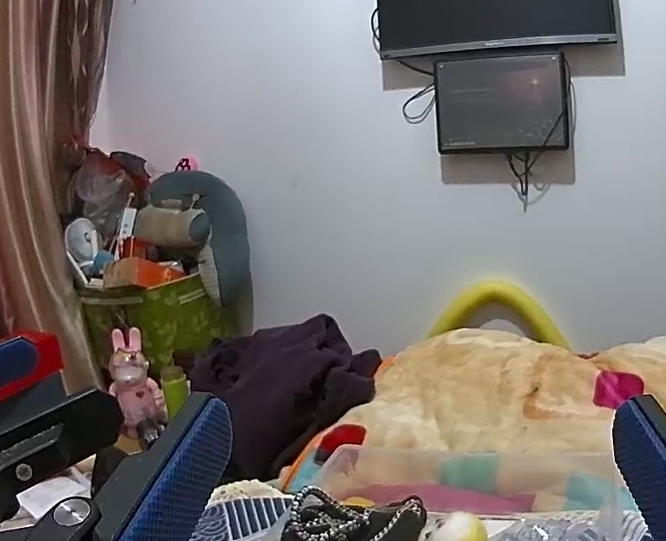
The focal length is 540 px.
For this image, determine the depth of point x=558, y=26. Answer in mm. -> around 1304 mm
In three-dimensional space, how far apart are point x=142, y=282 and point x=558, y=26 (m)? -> around 1.462 m
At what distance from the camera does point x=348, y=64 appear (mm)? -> around 1680 mm
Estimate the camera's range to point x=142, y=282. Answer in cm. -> around 163.4 cm
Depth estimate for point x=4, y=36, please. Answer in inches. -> around 62.2 in
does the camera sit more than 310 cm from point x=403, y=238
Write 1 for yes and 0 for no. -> 0
